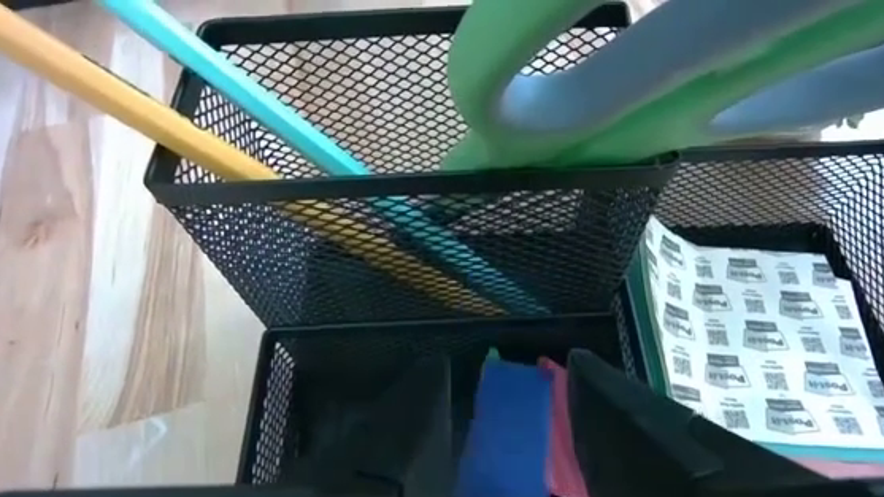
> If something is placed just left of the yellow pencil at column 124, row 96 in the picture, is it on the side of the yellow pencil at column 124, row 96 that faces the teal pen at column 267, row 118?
no
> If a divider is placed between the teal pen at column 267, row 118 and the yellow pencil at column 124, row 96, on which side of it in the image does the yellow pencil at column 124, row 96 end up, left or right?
left
